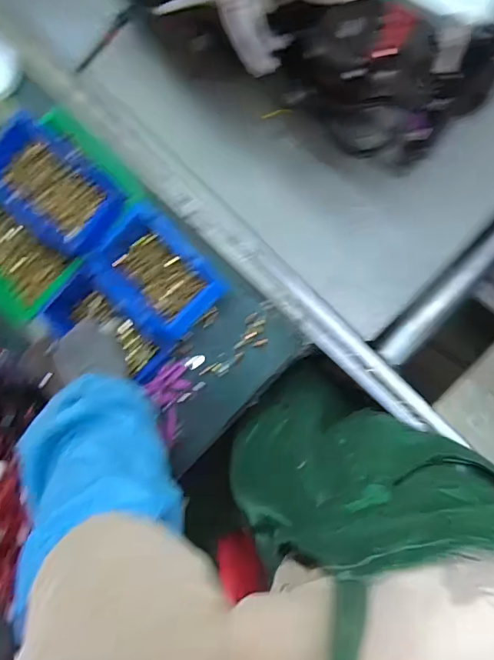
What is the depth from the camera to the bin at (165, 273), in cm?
61.8
